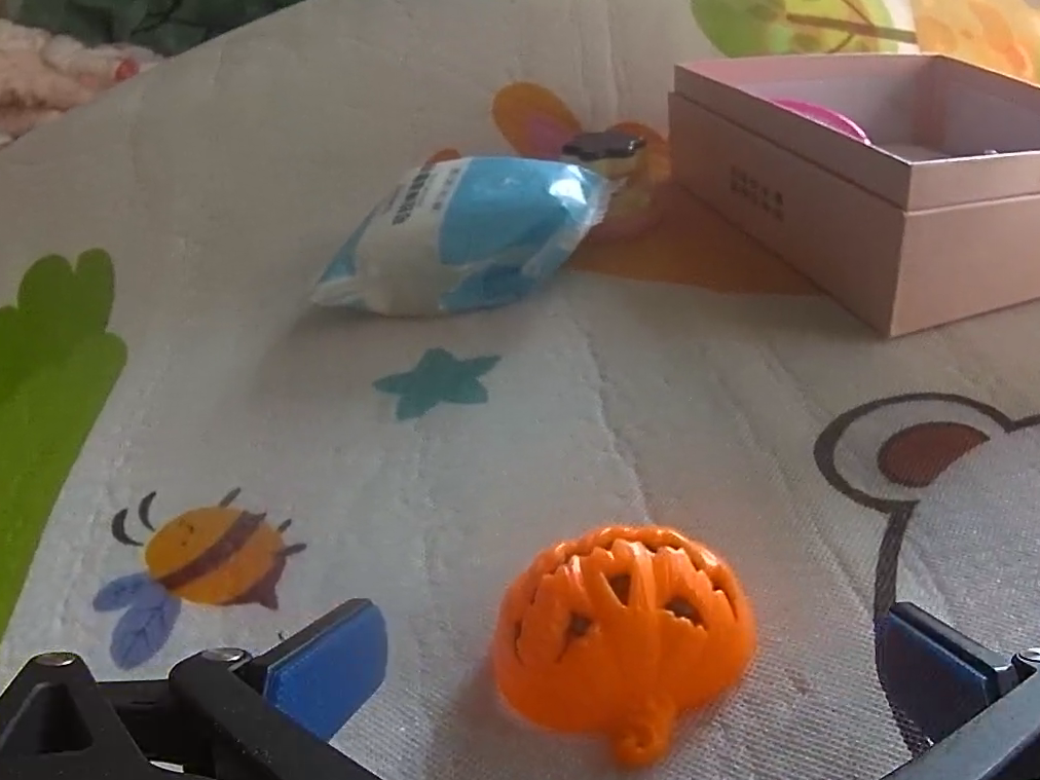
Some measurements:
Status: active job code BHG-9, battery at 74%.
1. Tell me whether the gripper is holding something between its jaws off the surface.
No, the gripper is not holding anything.
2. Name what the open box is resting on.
On the printed mat
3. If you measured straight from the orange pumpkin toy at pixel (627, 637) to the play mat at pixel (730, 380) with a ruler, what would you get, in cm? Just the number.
13.2
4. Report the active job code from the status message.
The active job code is BHG-9.
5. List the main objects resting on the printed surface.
There is an orange pumpkin toy, a blue and white packet, a pink box and a small item with a dark lid.
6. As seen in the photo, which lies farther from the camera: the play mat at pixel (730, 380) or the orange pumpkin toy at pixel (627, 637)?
play mat
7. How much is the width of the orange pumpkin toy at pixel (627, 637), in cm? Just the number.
5.4
